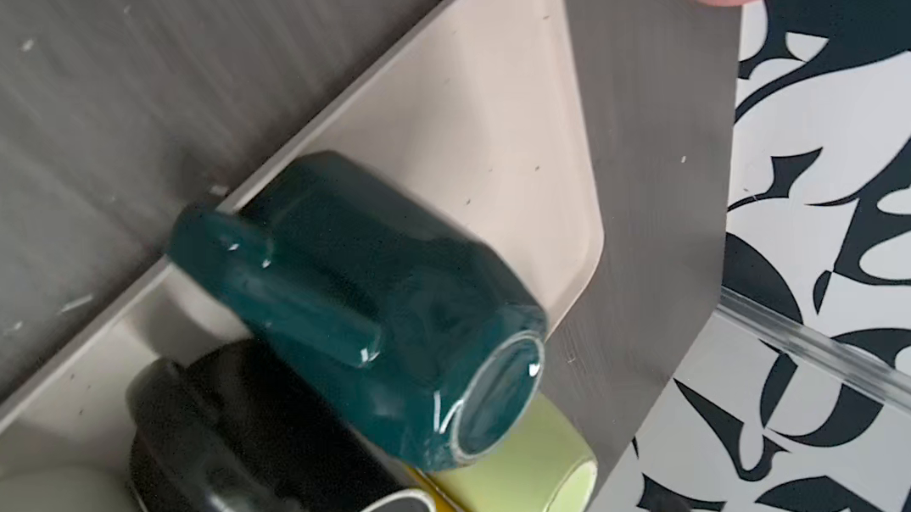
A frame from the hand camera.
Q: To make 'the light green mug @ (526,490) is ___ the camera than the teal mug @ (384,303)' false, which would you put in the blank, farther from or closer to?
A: Closer to.
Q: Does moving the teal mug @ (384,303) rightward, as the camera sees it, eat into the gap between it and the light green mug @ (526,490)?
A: Yes.
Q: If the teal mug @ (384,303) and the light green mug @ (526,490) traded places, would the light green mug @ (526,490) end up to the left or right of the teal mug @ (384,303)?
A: Left.
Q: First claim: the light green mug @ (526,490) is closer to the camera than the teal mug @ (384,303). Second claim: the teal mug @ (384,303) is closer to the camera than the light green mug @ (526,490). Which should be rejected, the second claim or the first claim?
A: The first claim.
